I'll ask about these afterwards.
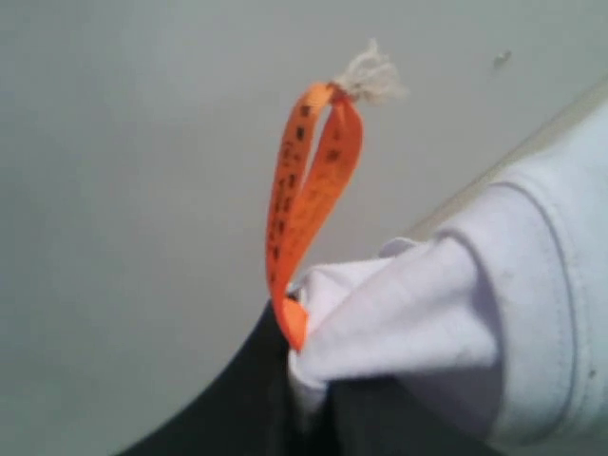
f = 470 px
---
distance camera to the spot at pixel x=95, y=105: 40 centimeters
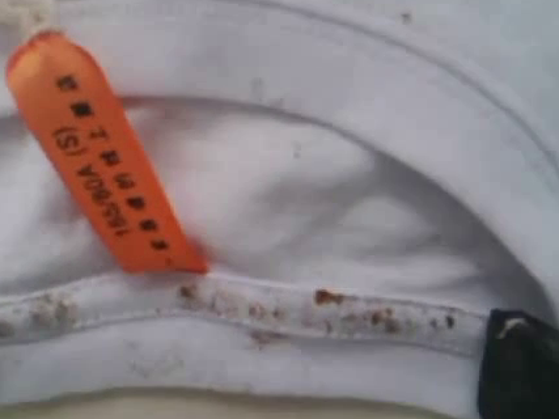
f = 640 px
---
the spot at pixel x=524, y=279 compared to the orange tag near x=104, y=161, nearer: The orange tag near x=104, y=161
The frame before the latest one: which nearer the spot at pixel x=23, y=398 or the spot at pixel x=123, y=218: The spot at pixel x=123, y=218
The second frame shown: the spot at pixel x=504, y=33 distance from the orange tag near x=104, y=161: 7 centimeters
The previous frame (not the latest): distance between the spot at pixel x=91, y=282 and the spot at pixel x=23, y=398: 19 centimeters
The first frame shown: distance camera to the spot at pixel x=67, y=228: 46 centimeters
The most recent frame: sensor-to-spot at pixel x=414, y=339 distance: 13 centimeters
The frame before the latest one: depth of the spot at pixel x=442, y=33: 49 centimeters
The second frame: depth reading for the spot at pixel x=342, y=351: 13 centimeters
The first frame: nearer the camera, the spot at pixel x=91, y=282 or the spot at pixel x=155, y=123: The spot at pixel x=155, y=123
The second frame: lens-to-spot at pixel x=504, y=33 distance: 11 centimeters
